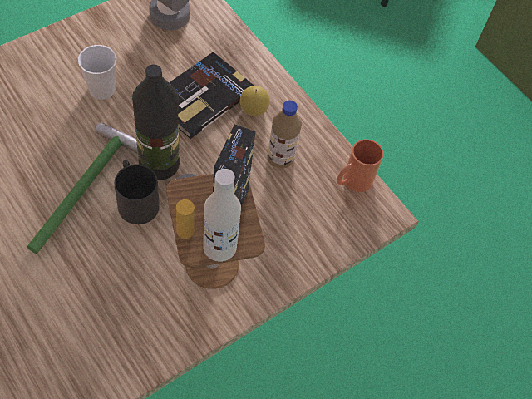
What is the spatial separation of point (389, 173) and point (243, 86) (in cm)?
97.4

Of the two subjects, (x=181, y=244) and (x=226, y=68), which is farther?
(x=226, y=68)

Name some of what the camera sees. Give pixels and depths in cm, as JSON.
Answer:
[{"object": "hammer", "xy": [83, 182], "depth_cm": 163.5}, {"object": "book", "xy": [207, 93], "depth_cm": 179.0}]

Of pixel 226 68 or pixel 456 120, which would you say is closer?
pixel 226 68

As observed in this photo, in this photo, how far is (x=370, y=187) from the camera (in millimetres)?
1713

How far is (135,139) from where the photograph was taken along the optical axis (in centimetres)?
170.3

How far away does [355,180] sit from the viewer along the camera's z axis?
1.68m

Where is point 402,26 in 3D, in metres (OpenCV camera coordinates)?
(0.527, -0.668, 2.999)

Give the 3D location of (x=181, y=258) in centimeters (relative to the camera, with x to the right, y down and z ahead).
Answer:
(-14.8, 10.4, 136.8)

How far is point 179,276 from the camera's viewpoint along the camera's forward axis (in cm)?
157.1

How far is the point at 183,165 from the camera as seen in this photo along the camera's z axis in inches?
67.19

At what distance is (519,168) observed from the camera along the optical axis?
8.857 feet

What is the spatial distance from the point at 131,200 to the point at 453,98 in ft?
5.41

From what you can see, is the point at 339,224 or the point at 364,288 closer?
the point at 339,224

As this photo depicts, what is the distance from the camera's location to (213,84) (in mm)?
1805

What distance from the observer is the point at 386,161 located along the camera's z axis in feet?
8.75

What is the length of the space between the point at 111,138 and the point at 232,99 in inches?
11.40

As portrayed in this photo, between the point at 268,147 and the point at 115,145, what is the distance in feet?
1.09
